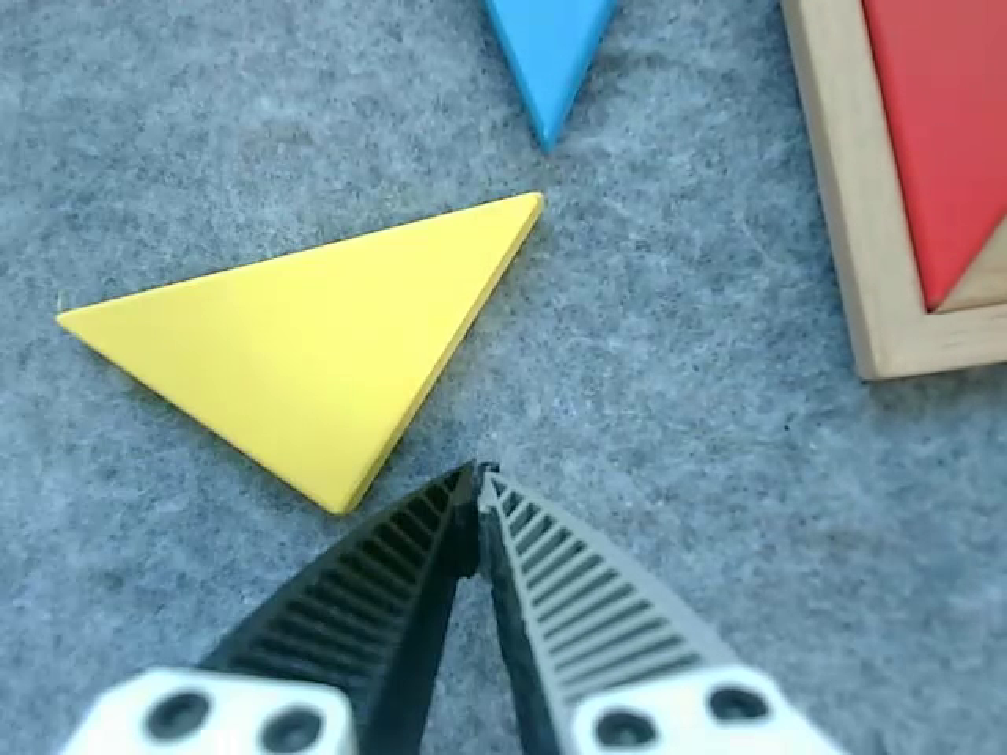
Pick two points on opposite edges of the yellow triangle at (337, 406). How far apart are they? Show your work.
True size ≈ 4.4 cm
Endpoints: (298, 253), (360, 494)
Size in pixels = sqrt((360 - 298)^2 + (494 - 253)^2) = 249 px
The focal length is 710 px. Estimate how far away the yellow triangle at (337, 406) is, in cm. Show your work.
Distance = focal length * true size / size in pixels = 710 * 4.4 / 249 = 12.5 cm
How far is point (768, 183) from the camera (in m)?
0.126
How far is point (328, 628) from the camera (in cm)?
8.5
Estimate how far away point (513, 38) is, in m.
0.124
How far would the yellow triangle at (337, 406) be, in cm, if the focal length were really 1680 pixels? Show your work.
Distance = focal length * true size / size in pixels = 1680 * 4.4 / 249 = 29.7 cm
